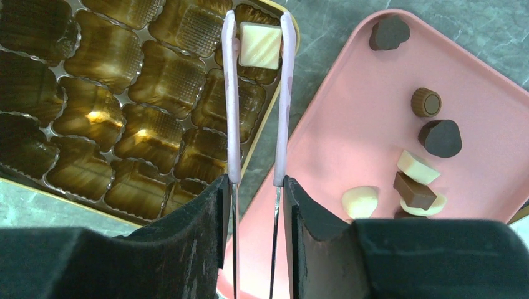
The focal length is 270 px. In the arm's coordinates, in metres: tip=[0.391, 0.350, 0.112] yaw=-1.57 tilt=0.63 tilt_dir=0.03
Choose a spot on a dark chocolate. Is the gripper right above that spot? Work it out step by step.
Dark chocolate: pixel (390, 34)
Spot straight below the gripper: (265, 142)
Gap right in the picture ≈ 0.095 m
Gap up in the picture ≈ 0.088 m
Picture right, in the arm's axes = (cos(yaw), sin(yaw)) = (cos(-1.57), sin(-1.57)) = (0.001, -1.000)
Picture up, in the arm's axes = (-sin(yaw), cos(yaw)) = (1.000, 0.001)
Move = gap right × picture right + gap up × picture up = 0.095 × (0.001, -1.000) + 0.088 × (1.000, 0.001) = (0.088, -0.095) m
New position = tip + move = (0.391, 0.350) + (0.088, -0.095) = (0.479, 0.255) m
Length of the move = √(0.088² + (-0.095)²) = 0.129 m
Lined up (within 0.02 m)? 0.129 ≥ 0.02, so no
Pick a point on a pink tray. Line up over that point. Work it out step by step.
Pink tray: pixel (359, 126)
Spot straight below the gripper: (265, 142)
Gap right in the picture ≈ 0.082 m
Gap up in the picture ≈ 0.015 m
Picture right, in the arm's axes = (cos(yaw), sin(yaw)) = (cos(-1.57), sin(-1.57)) = (0.001, -1.000)
Picture up, in the arm's axes = (-sin(yaw), cos(yaw)) = (1.000, 0.001)
Move = gap right × picture right + gap up × picture up = 0.082 × (0.001, -1.000) + 0.015 × (1.000, 0.001) = (0.015, -0.082) m
New position = tip + move = (0.391, 0.350) + (0.015, -0.082) = (0.406, 0.268) m
Length of the move = √(0.015² + (-0.082)²) = 0.083 m
Lined up to begin with (within 0.02 m)? 0.083 ≥ 0.02, so no
